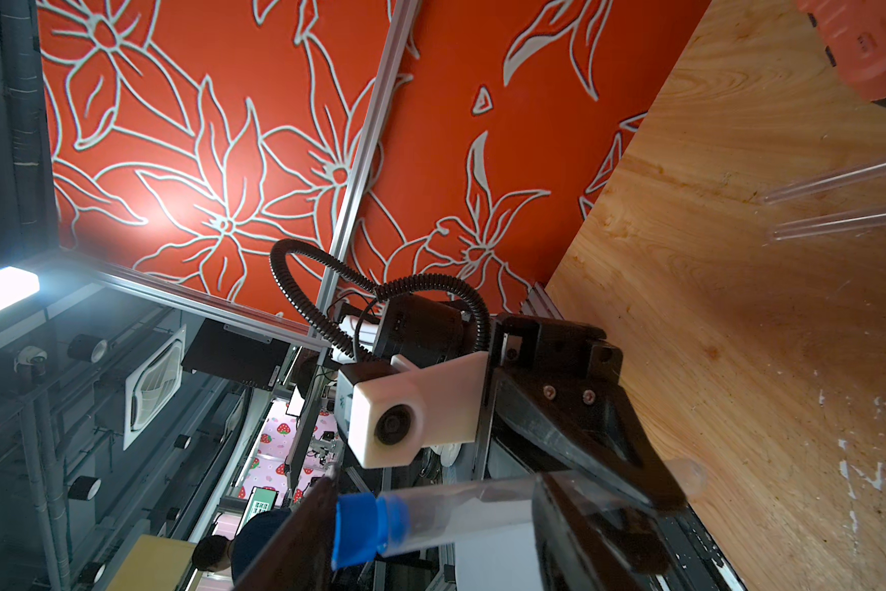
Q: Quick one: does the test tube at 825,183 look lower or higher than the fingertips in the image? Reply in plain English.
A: In the image, the test tube at 825,183 appears higher than the fingertips.
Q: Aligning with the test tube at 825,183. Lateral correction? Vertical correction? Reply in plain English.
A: 34.4 cm to the right and 3.7 cm up, then it's aligned.
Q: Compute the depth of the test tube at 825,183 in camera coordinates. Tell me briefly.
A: Estimated at 30.4 cm.
